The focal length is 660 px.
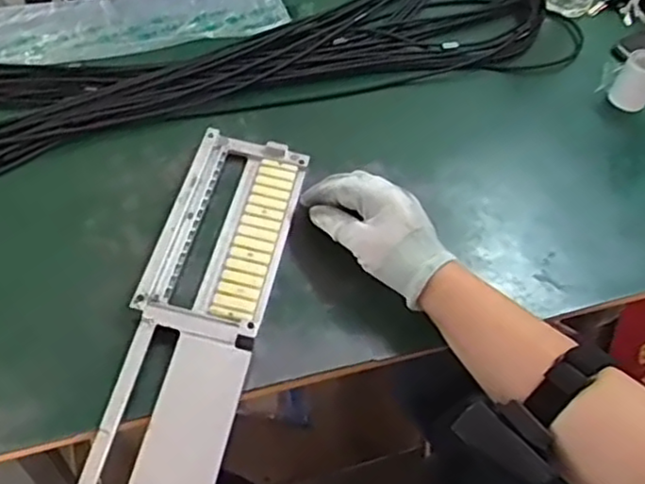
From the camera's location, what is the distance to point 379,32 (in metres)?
0.741

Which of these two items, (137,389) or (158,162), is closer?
(137,389)

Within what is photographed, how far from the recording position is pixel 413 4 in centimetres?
78.4

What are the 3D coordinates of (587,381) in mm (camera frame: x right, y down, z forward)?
(176, 93, 453)

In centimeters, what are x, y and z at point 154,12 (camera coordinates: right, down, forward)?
(-18.6, -25.3, 72.5)

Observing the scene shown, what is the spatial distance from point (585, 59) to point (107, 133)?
1.732 feet

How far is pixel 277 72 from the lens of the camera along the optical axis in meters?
0.679

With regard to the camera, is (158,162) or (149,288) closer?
(149,288)

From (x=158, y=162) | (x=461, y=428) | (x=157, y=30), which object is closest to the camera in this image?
(x=461, y=428)

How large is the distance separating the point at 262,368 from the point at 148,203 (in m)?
0.187

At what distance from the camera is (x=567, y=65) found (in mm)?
751

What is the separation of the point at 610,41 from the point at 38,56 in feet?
2.106

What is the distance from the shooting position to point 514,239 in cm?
60.4

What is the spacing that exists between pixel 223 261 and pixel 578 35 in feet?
1.701

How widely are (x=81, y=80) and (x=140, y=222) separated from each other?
0.572ft

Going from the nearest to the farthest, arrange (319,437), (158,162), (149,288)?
(149,288), (158,162), (319,437)

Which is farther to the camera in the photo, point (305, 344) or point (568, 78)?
point (568, 78)

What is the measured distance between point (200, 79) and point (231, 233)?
192 mm

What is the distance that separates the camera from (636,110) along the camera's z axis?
736 mm

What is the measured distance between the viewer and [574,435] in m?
0.440

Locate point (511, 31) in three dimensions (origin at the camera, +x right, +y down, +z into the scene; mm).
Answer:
(208, -232, 746)

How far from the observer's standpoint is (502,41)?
743 millimetres

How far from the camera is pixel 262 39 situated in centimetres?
69.3
